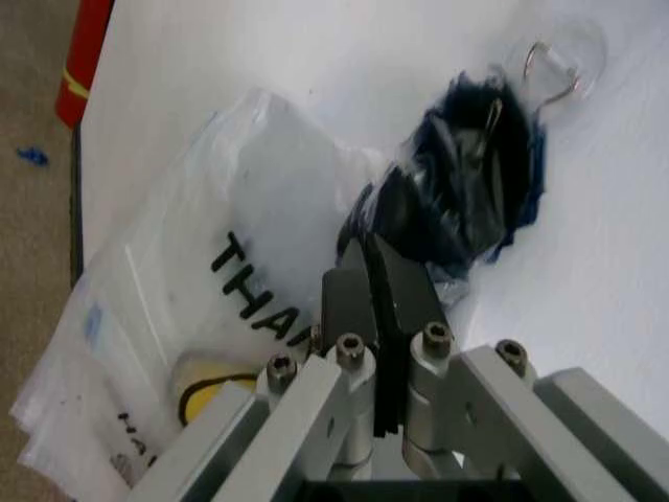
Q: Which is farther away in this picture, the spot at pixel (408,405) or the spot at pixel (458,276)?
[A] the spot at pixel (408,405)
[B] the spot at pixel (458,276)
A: [B] the spot at pixel (458,276)
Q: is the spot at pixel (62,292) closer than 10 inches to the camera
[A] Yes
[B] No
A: [B] No
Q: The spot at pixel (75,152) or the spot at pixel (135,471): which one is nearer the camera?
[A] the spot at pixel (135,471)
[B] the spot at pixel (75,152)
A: [A] the spot at pixel (135,471)
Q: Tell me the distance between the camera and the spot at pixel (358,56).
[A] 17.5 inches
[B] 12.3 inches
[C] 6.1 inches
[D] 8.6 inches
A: [D] 8.6 inches
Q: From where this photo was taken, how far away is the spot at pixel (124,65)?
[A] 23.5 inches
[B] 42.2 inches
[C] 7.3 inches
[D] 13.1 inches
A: [A] 23.5 inches
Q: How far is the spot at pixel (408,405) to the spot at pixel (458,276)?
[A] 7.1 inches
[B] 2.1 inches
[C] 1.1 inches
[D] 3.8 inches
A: [B] 2.1 inches
